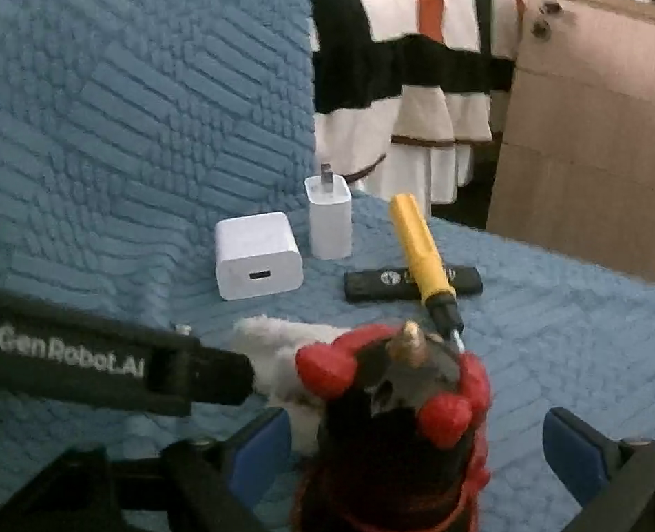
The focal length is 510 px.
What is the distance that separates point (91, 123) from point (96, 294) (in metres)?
0.10

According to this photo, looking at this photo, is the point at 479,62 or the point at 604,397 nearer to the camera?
the point at 604,397

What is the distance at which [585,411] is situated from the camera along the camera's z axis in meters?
0.22

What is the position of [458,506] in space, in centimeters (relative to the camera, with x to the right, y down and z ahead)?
(4.3, 8.3, 15.7)

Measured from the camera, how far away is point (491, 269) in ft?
1.06

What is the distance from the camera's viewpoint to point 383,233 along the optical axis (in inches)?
14.25

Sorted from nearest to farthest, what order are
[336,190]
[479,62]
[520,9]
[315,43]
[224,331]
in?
1. [224,331]
2. [336,190]
3. [315,43]
4. [479,62]
5. [520,9]

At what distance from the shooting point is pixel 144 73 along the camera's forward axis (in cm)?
27.3

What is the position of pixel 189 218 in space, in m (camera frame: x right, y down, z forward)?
(-0.096, -0.033, 0.343)

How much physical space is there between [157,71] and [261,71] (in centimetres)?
8.4

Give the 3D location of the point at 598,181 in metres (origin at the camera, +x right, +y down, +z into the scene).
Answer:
(0.467, -0.156, 0.791)

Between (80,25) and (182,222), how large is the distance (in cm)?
15.2

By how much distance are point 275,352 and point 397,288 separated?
10.5 cm

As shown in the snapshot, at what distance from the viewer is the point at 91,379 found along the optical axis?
10.6 centimetres

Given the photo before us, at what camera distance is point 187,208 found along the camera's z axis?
33.9 centimetres

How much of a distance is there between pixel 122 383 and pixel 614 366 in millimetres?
242

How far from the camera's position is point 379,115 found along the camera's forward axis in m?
0.56

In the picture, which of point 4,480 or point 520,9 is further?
point 520,9

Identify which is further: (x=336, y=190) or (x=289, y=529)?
(x=336, y=190)

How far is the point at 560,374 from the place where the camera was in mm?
239

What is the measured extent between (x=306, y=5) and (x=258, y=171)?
132 millimetres

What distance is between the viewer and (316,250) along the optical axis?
1.106 feet

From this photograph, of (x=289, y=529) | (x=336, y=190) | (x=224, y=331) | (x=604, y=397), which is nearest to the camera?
(x=289, y=529)
